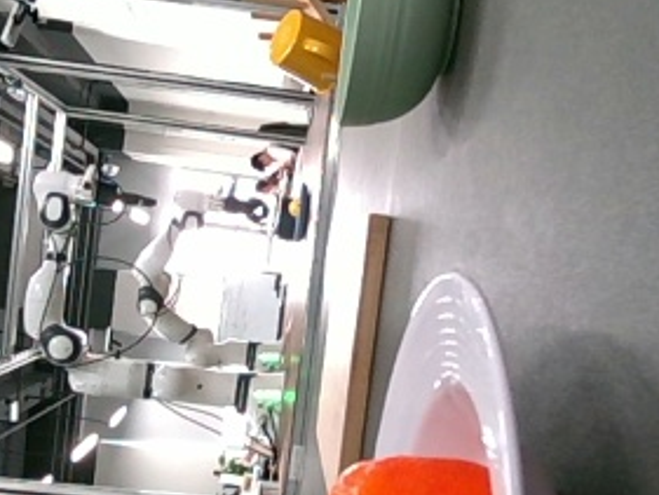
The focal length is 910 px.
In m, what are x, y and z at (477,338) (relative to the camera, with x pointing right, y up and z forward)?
(0.035, -0.022, 0.211)

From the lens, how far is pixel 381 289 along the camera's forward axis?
685 mm

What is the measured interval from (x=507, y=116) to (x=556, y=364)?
0.132 metres

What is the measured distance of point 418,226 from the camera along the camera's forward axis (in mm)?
543

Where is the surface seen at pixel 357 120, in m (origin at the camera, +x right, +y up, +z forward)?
(0.017, 0.072, 0.528)

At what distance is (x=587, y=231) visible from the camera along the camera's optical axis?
0.820 feet

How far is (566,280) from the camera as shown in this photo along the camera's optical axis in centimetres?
26.3

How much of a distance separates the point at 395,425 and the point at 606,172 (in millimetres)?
129

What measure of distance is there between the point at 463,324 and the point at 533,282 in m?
0.065

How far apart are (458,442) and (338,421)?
1.480 feet

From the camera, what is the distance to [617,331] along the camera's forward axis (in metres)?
0.219

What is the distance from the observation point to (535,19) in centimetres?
33.7

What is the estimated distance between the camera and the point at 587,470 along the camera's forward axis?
226 millimetres

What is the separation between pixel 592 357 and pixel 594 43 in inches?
3.70

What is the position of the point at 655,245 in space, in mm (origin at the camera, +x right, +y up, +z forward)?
(74, 0, 203)

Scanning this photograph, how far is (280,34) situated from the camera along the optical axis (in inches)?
39.09

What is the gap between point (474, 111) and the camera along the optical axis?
423 mm

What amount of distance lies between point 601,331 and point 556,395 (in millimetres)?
34
